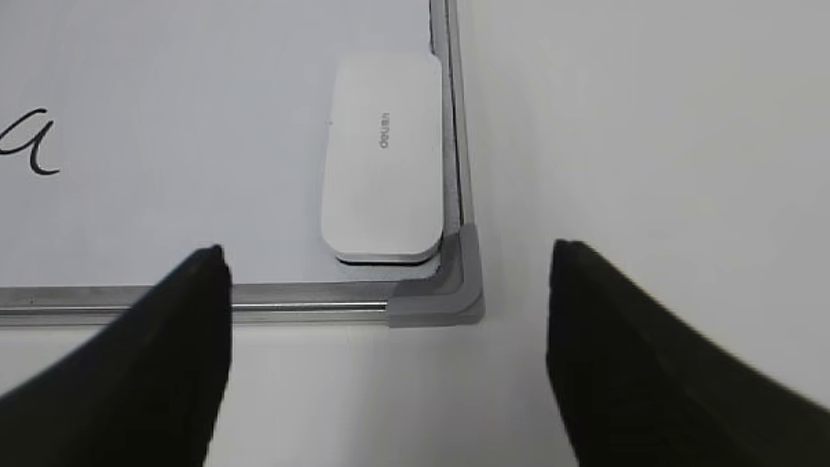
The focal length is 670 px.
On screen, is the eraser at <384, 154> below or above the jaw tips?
In the image, the eraser at <384, 154> is above the jaw tips.

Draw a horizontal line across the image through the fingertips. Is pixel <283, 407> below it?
Yes.

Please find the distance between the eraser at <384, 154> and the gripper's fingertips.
My estimate: 22.6 centimeters.

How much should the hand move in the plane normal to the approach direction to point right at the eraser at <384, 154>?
Move the gripper 0.3 centimeters to the right and 7.3 centimeters down.

